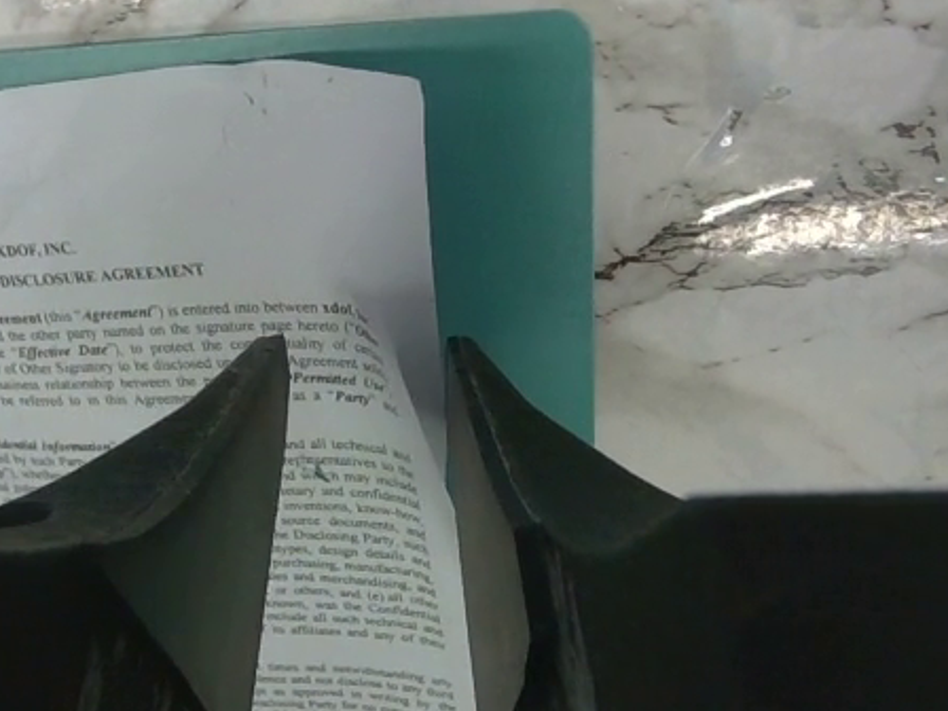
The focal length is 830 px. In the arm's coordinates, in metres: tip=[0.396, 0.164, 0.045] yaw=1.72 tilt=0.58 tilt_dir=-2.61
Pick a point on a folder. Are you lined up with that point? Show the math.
Folder: at (508, 161)
Going straight down, the gripper lands at: (398, 302)
Gap right in the image ≈ 0.022 m
Gap up in the image ≈ 0.030 m
Image right, in the arm's axes = (cos(yaw), sin(yaw)) = (cos(1.72), sin(1.72)) = (-0.149, 0.989)
Image up, in the arm's axes = (-sin(yaw), cos(yaw)) = (-0.989, -0.149)
Move = gap right * image right + gap up * image up = 0.022 * (-0.149, 0.989) + 0.030 * (-0.989, -0.149) = (-0.033, 0.017) m
Goal = tip + move = (0.396, 0.164) + (-0.033, 0.017) = (0.363, 0.181) m
Distance to move = sqrt((-0.033)^2 + 0.017^2) = 0.037 m
Lined up (within 0.02 m)? 0.037 >= 0.02, so no
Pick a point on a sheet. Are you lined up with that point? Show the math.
Sheet: at (350, 582)
Going straight down, the gripper lands at: (398, 302)
Gap right in the image ≈ -0.013 m
Gap up in the image ≈ -0.077 m
Image right, in the arm's axes = (cos(yaw), sin(yaw)) = (cos(1.72), sin(1.72)) = (-0.149, 0.989)
Image up, in the arm's axes = (-sin(yaw), cos(yaw)) = (-0.989, -0.149)
Move = gap right * image right + gap up * image up = -0.013 * (-0.149, 0.989) + (-0.077) * (-0.989, -0.149) = (0.078, -0.001) m
Goal = tip + move = (0.396, 0.164) + (0.078, -0.001) = (0.474, 0.163) m
Distance to move = sqrt(0.078^2 + (-0.001)^2) = 0.078 m
Lined up (within 0.02 m)? 0.078 >= 0.02, so no
